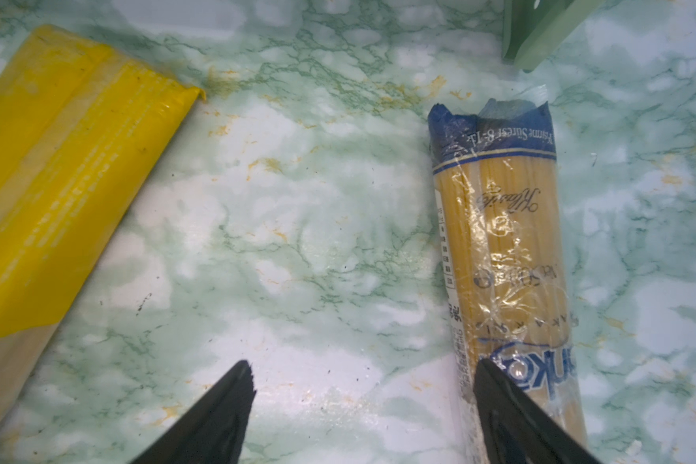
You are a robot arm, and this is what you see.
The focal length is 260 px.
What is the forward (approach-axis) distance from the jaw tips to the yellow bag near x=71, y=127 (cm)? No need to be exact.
9
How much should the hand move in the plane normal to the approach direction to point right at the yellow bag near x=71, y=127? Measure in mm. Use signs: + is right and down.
-151, -66
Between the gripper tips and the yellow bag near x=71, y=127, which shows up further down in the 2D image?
the gripper tips
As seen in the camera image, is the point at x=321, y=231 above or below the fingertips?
above
